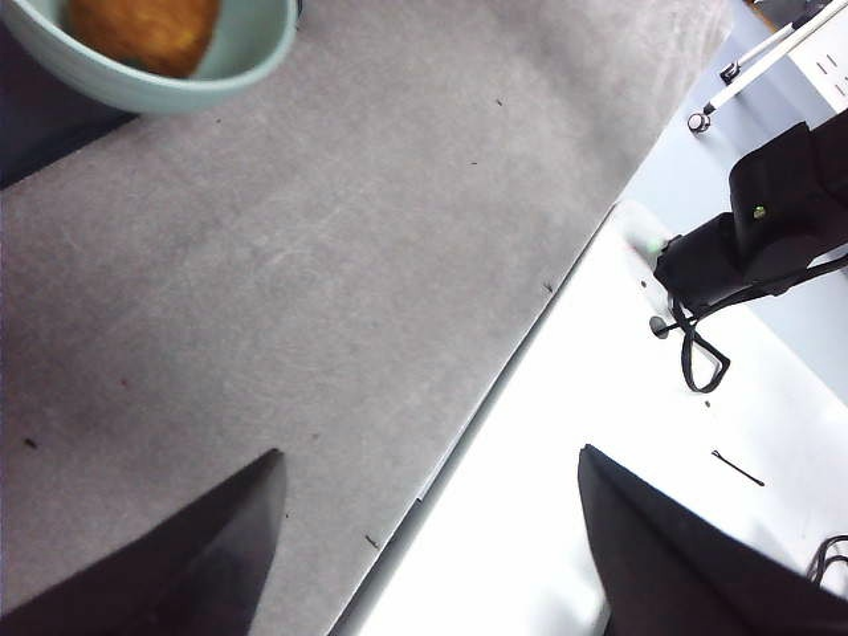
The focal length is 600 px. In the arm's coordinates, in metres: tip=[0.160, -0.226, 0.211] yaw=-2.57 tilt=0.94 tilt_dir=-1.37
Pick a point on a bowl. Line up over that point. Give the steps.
Bowl: pixel (253, 61)
Spot straight below the gripper: (253, 564)
Offset right in the picture ≈ -0.045 m
Offset up in the picture ≈ 0.213 m
Picture right, in the arm's axes = (cos(yaw), sin(yaw)) = (cos(-2.57), sin(-2.57)) = (-0.841, -0.541)
Picture up, in the arm's axes = (-sin(yaw), cos(yaw)) = (0.541, -0.841)
Move = offset right · picture right + offset up · picture up = -0.045 · (-0.841, -0.541) + 0.213 · (0.541, -0.841) = (0.153, -0.155) m
Goal = tip + move = (0.160, -0.226) + (0.153, -0.155) = (0.313, -0.381) m
Length of the move = √(0.153² + (-0.155)²) = 0.218 m
Lined up before moving (within 0.02 m)? 0.218 ≥ 0.02, so no
